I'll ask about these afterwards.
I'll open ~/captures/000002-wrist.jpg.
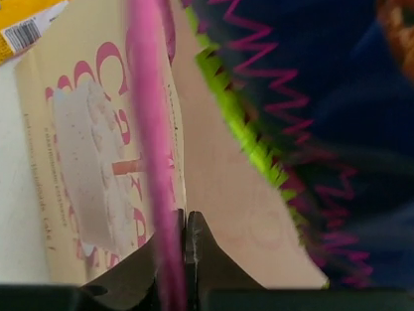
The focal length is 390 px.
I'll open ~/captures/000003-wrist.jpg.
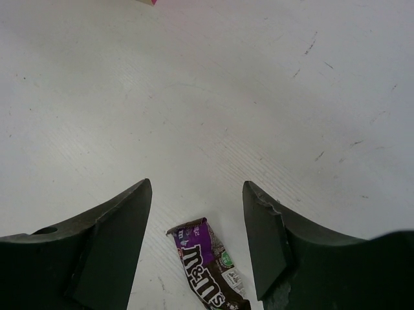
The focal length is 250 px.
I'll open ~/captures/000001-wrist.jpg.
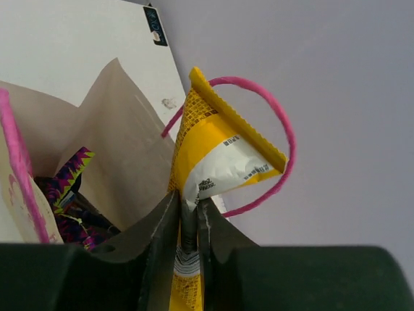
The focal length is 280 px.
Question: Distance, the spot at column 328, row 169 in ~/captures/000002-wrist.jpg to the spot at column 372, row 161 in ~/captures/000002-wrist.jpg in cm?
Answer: 1.3 cm

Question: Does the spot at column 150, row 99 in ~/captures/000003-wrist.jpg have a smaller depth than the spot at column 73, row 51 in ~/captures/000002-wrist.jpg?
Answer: no

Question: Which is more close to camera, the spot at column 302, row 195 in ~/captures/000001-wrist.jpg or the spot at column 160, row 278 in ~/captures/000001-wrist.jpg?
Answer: the spot at column 160, row 278 in ~/captures/000001-wrist.jpg

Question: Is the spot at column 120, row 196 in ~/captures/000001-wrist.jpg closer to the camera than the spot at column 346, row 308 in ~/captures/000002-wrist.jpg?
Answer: no

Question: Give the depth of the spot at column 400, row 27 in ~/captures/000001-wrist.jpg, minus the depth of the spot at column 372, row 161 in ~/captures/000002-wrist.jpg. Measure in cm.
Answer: 22.4 cm

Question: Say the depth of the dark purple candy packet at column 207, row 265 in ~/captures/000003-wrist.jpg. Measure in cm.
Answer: 26.5 cm

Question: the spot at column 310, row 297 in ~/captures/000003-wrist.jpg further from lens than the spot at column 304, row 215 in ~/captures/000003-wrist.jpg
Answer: no

